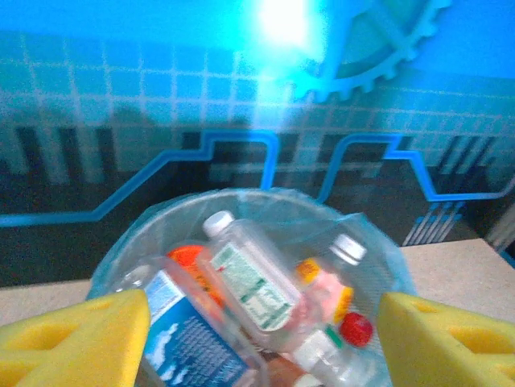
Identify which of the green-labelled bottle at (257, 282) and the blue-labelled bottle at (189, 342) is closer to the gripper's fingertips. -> the blue-labelled bottle
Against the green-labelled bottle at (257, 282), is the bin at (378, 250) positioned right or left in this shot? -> right
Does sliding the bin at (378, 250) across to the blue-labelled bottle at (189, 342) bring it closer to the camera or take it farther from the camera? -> closer
